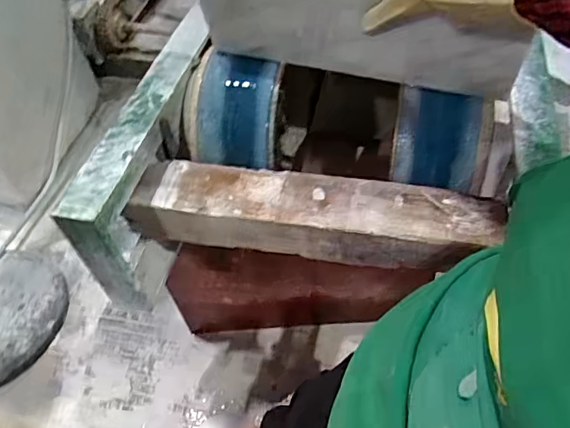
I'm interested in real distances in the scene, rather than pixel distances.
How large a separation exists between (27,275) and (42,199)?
25.0 centimetres

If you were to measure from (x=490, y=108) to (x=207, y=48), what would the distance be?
472 mm

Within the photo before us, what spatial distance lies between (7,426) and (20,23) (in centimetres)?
114.0

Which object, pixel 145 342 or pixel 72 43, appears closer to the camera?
pixel 145 342

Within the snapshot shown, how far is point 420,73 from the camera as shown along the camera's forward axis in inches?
27.58

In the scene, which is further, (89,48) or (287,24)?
(89,48)

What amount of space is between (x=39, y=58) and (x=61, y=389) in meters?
1.045

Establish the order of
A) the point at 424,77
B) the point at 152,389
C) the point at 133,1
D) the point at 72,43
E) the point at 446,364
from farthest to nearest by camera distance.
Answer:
the point at 133,1, the point at 72,43, the point at 152,389, the point at 424,77, the point at 446,364

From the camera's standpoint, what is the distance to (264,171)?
2.485 feet

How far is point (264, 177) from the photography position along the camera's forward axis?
0.752 meters

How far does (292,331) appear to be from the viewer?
1262 mm

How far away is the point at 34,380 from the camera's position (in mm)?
1272

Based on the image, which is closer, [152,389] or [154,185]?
[154,185]

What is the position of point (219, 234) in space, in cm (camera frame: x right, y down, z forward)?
(-9.9, 3.1, 75.7)

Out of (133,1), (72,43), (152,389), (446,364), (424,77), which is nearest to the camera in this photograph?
(446,364)

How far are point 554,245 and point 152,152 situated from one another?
2.215 feet

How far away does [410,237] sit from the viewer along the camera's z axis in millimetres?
669

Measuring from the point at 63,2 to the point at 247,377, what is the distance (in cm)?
126.9

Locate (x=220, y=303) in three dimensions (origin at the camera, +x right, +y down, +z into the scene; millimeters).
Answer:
(-152, 211, 1176)

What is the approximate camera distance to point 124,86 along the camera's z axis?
189.7 cm

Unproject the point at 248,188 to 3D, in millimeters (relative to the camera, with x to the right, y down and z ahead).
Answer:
(-54, -38, 739)

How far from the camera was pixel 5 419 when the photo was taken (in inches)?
47.70

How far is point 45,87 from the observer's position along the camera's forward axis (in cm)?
169.6
